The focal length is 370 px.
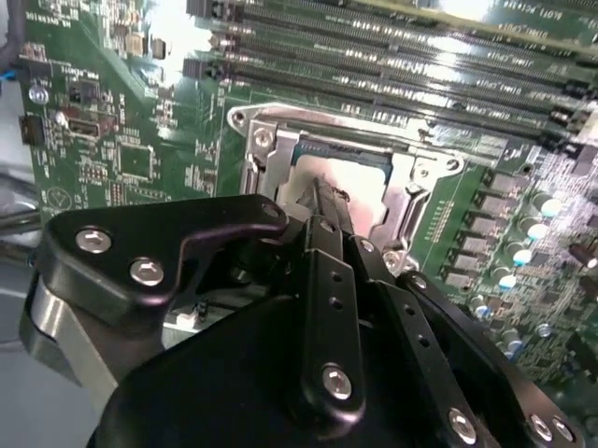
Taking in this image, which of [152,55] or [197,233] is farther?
[152,55]

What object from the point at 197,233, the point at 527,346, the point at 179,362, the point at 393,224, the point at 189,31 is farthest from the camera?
the point at 527,346

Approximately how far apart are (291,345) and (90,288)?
0.127 feet

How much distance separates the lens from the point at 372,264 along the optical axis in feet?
0.38

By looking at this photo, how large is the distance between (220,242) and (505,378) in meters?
0.08

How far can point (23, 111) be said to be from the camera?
0.581 feet

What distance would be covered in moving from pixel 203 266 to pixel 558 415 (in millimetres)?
91

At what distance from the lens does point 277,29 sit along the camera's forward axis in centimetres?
13.9

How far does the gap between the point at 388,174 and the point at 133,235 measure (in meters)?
0.11

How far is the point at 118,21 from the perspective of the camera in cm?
14.5

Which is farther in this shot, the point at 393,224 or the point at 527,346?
the point at 527,346

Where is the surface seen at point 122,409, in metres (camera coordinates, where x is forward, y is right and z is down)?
(0.052, -0.025, 0.026)

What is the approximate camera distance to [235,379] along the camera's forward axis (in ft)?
0.21

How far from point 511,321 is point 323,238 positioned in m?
0.14

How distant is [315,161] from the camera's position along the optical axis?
157 millimetres

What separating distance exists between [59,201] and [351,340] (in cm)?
17.6

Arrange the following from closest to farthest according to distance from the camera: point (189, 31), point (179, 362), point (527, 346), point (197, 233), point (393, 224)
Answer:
1. point (179, 362)
2. point (197, 233)
3. point (189, 31)
4. point (393, 224)
5. point (527, 346)

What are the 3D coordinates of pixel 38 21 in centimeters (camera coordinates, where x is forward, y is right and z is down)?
(14.7, -10.4, -8.0)

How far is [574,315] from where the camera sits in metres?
0.19

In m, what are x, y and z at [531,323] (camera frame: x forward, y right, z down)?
(0.198, 0.127, 0.055)

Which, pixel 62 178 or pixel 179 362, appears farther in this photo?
pixel 62 178

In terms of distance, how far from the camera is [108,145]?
16.9 cm

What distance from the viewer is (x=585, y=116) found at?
13.4 centimetres
